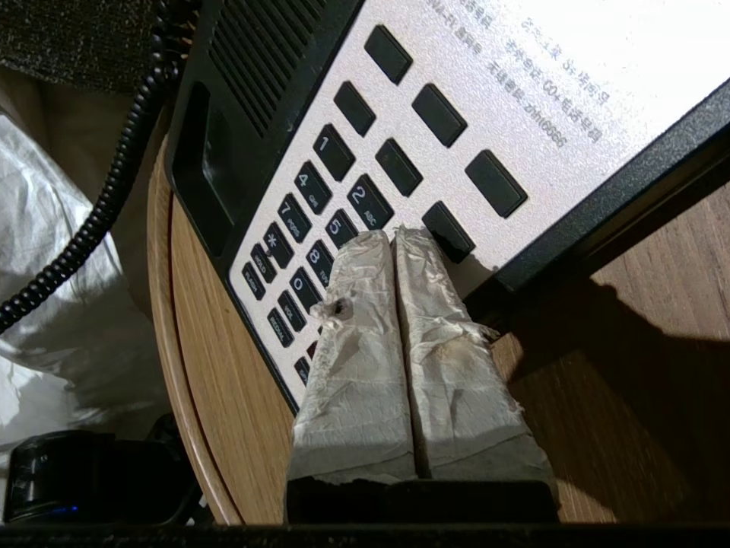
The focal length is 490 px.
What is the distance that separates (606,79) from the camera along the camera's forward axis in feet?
0.295

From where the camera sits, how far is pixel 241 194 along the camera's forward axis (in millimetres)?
212

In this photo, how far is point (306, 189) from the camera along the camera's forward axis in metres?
0.153

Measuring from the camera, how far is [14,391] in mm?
566

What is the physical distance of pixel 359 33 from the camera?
0.125 metres

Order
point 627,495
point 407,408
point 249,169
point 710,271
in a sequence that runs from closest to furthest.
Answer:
point 407,408, point 710,271, point 627,495, point 249,169

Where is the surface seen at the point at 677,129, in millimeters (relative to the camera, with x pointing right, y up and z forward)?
(53, 24, 84)

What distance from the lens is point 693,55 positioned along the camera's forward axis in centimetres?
8.1

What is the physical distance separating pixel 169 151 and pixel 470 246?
0.530 ft

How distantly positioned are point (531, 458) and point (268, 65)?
0.450ft

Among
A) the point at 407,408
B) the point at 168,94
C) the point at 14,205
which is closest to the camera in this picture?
the point at 407,408

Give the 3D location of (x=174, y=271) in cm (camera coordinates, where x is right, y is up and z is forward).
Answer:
(-11.8, 0.1, 29.8)

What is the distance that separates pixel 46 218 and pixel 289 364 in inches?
13.76

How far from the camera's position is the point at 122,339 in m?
0.518

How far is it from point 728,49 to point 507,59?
0.037 m

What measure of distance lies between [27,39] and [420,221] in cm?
35.9

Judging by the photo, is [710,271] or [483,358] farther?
[710,271]

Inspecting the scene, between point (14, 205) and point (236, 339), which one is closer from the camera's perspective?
point (236, 339)

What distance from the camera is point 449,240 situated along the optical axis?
0.120m

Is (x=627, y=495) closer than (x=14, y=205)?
Yes

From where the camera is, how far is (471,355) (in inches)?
3.36

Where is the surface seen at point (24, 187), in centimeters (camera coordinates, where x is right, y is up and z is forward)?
(-28.7, 7.3, 39.9)

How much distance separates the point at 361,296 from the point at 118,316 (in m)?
0.476
